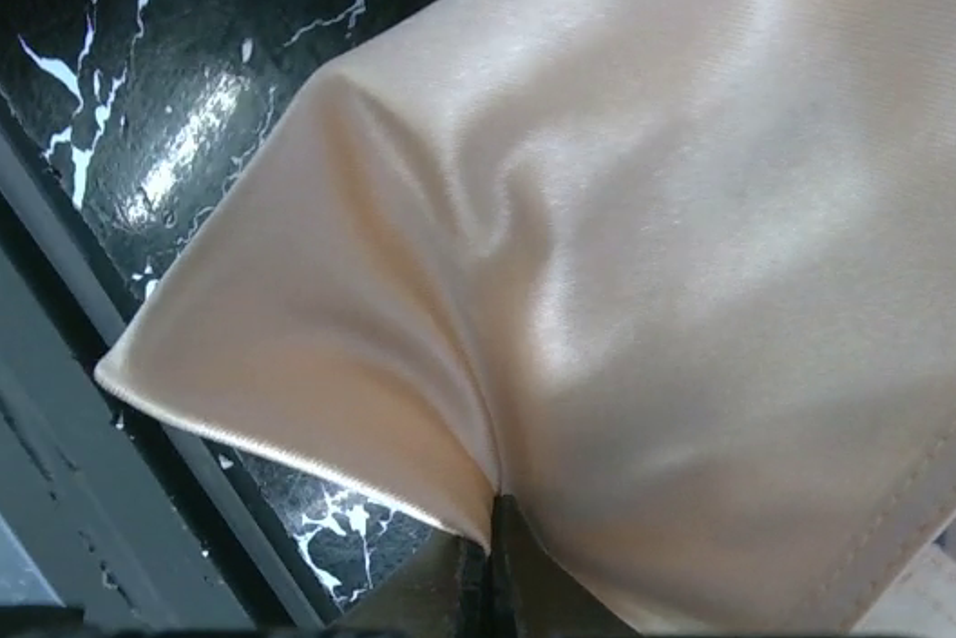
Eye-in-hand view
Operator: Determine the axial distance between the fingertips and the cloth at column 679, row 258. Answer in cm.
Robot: 0.9cm
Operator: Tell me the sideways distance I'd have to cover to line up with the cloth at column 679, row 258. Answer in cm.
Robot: 3.1cm to the right
